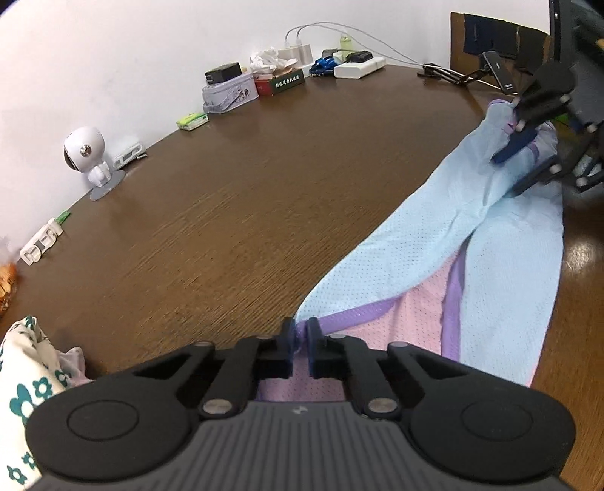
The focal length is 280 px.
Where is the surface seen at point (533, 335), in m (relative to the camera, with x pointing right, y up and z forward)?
(0.150, -0.053, 0.129)

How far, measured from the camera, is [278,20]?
54.3cm

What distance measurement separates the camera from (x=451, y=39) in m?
0.672

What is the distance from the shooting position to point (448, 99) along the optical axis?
0.394m

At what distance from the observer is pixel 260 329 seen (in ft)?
0.584

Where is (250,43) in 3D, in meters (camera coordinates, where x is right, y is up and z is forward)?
(-0.122, 0.511, 0.539)

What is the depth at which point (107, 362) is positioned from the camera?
177mm

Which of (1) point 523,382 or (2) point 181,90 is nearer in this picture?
(1) point 523,382

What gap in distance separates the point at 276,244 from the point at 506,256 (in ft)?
0.601

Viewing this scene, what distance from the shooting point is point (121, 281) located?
23.7 cm

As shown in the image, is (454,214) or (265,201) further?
(265,201)

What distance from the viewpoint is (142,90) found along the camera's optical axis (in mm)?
437

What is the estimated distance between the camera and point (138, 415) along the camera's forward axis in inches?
1.97

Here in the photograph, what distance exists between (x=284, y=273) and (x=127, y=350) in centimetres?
14.1

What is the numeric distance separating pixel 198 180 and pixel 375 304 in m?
0.271

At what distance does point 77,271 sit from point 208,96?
440mm

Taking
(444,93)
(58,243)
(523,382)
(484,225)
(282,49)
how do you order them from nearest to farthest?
1. (523,382)
2. (484,225)
3. (58,243)
4. (444,93)
5. (282,49)

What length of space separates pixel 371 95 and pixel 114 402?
52.8 cm

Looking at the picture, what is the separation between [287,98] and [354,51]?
0.995 feet

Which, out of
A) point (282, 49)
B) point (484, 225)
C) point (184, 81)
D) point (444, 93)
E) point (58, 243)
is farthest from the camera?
point (282, 49)

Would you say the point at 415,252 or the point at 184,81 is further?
the point at 184,81

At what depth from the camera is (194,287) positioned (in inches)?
8.39

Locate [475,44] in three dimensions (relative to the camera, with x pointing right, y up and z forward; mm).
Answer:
(604, 725, 625)
